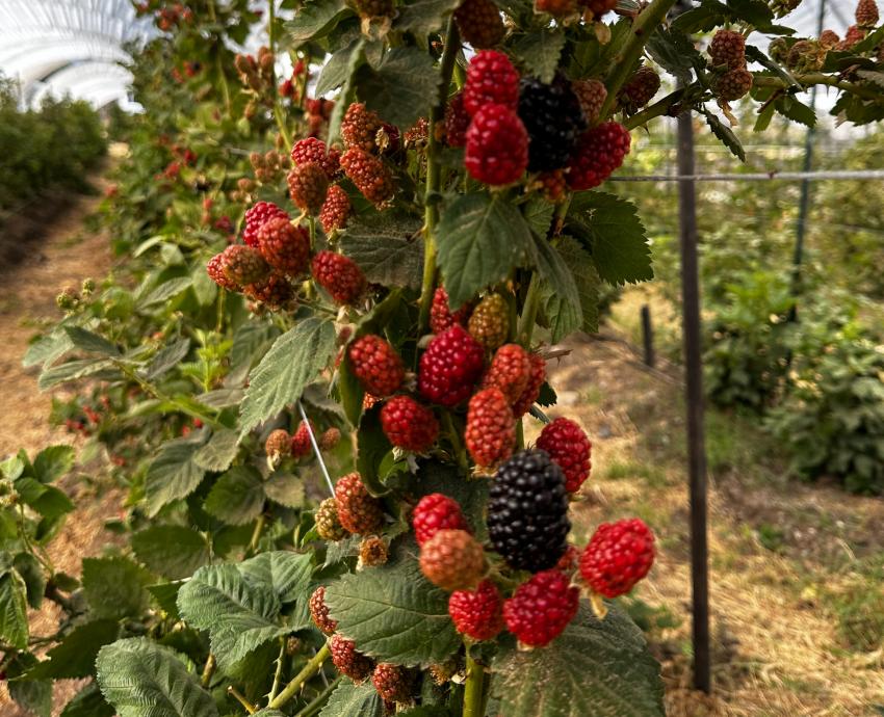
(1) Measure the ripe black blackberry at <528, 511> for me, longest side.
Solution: 3.1 cm.
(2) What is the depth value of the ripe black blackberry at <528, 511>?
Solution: 25.6 cm.
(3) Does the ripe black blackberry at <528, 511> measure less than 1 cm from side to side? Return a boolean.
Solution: False
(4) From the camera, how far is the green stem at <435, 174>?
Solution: 29.4 cm.
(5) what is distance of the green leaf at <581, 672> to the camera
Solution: 27.3 cm.
